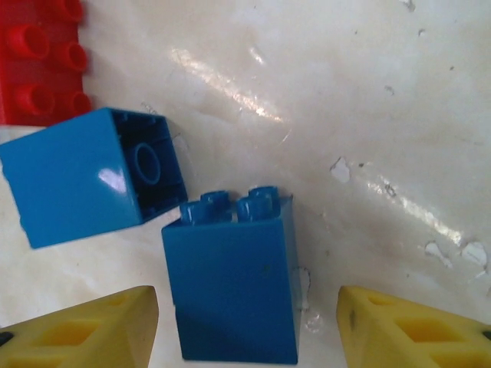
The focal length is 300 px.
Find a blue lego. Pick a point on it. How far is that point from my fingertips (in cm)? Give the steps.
Where the fingertips would meet: at (247, 301), depth ≈ 9.3 cm
Blue lego: at (97, 172), depth ≈ 7.8 cm
Forward = object depth − fingertip depth = 7.8 − 9.3 = -1.5 cm
Right of the fingertips ≈ -3.9 cm
Down from the fingertips ≈ -3.9 cm
Distance = √(forward² + right² + down²) = √((-1.5)² + (-3.9)² + (-3.9)²) = 5.7 cm
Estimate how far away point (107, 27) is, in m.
0.10
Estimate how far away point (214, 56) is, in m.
0.10
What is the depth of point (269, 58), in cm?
9.5
